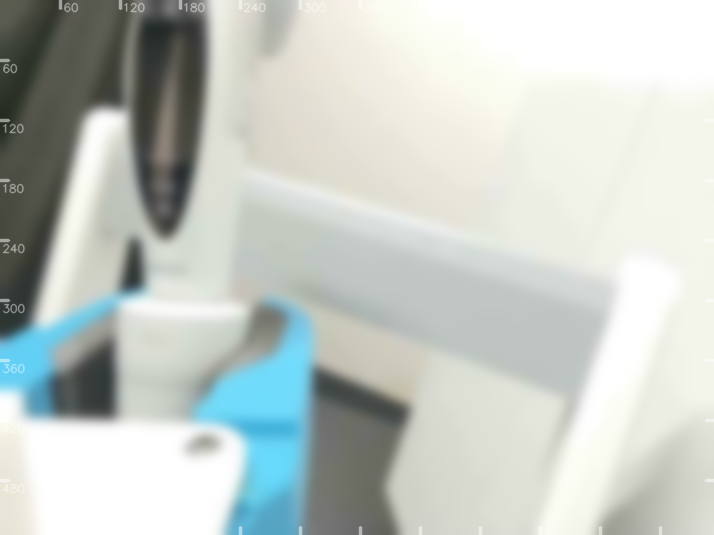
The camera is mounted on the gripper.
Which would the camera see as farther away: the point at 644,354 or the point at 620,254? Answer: the point at 620,254
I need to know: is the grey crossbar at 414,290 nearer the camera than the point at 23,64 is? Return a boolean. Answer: true
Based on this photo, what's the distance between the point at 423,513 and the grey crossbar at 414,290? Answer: 0.327 metres
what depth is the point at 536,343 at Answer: 0.203 metres
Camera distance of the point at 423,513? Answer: 0.456 metres
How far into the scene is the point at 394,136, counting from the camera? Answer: 1.012 metres
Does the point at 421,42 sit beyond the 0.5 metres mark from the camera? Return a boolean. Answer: true
